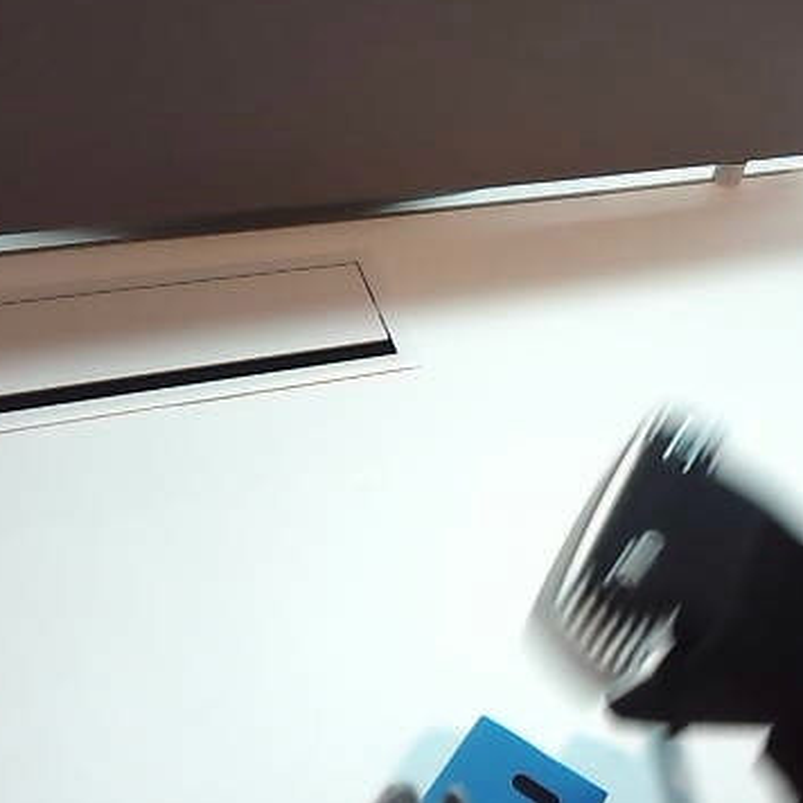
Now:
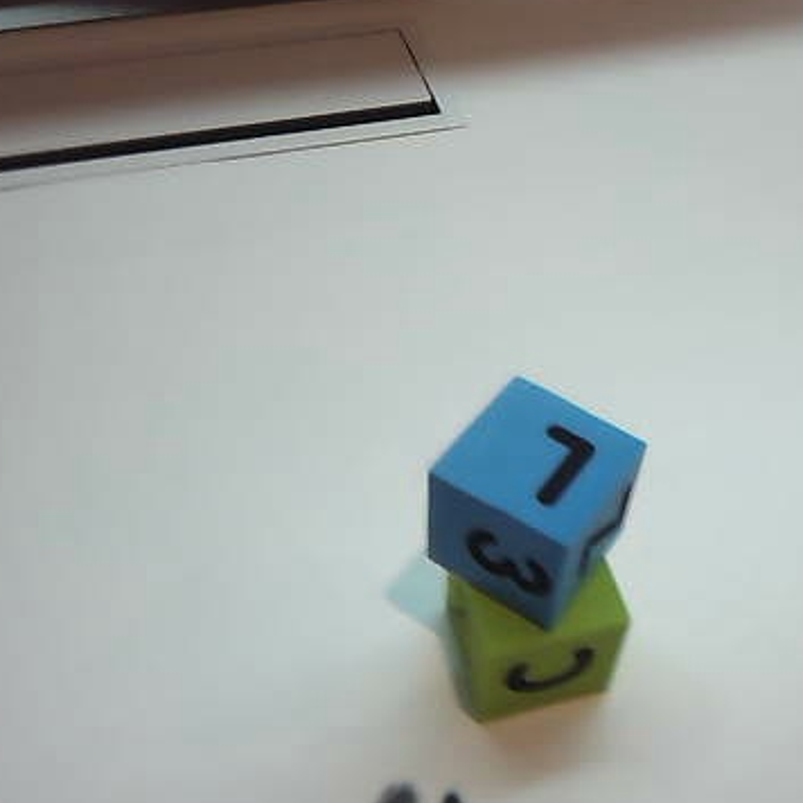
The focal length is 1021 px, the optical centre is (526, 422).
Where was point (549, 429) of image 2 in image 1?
[513, 766]
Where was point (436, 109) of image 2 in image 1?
[393, 348]
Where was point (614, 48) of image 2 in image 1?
[560, 284]
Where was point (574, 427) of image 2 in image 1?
[536, 762]
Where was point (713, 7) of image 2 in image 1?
[651, 242]
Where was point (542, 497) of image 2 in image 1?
out of view
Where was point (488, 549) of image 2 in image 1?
out of view
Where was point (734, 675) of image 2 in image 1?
out of view
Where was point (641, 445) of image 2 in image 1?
[599, 781]
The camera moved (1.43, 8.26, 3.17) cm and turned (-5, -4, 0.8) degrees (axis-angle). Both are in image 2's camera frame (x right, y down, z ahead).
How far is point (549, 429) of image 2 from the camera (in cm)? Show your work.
In image 1: (513, 766)
Lens distortion: small
Corrected for the turn = (513, 766) rotated by (5, 4, -0.8) degrees = (588, 669)
Shift in y = 669 - 429 = 240 px
Pixels from centre = 669 - 422 = 247 px
Depth = (focal length * move down - pixels from centre * move ahead) / shift = (1021 * 8.26 - 247 * 3.17) / 240 = (8433.46 - 782.99) / 240 = 7650.47 / 240 = 31.9 cm
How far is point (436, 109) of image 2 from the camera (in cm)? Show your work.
In image 1: (393, 348)
Lens distortion: small
Corrected for the turn = (393, 348) rotated by (5, 4, -0.8) degrees = (462, 260)
Shift in y = 260 - 109 = 151 px
Pixels from centre = 260 - 422 = -162 px
Depth = (focal length * move down - pixels from centre * move ahead) / shift = (1021 * 8.26 - (-162) * 3.17) / 151 = (8433.46 - (-513.54)) / 151 = 8947 / 151 = 59.3 cm
